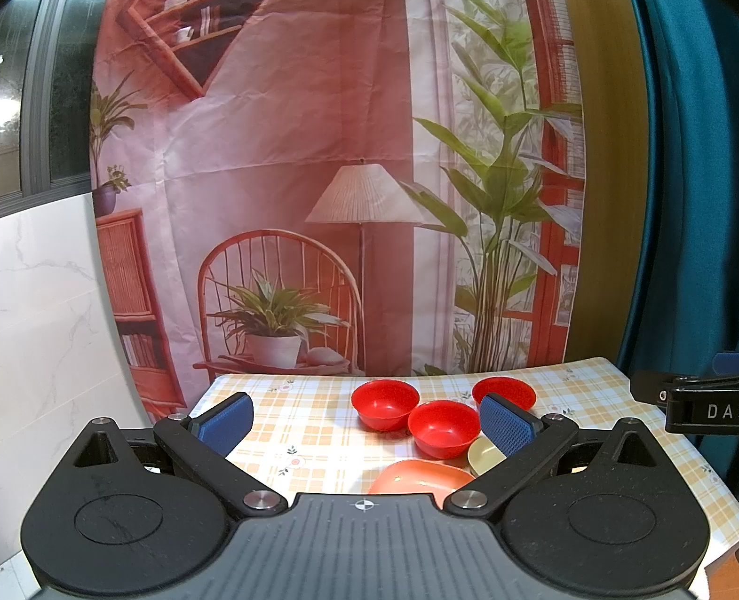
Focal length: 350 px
<question>does pixel (131, 351) sit closer to the lens than pixel (479, 244) does
Answer yes or no.</question>
<answer>no</answer>
<question>If you stretched a string from pixel (479, 244) straight to pixel (131, 351), how long would it be, in cm?</question>
<answer>102.4 cm</answer>
<question>how far past pixel (78, 457) is pixel (205, 232), depth-wise
Use cm.</question>
<answer>70.5 cm</answer>
<question>Between pixel (544, 107) and pixel (564, 255), which is further from where the shot was taken?</question>
<answer>pixel (564, 255)</answer>
<question>So how far is pixel (205, 232) from pixel (78, 457), in cm?</question>
<answer>79.9 cm</answer>
<question>How far is pixel (310, 168) from where the picture was taken, in cm?</question>
<answer>70.5 cm</answer>
<question>Report the point-to-point distance between pixel (564, 255) and pixel (544, 107). Use cm.</question>
<answer>34.3 cm</answer>
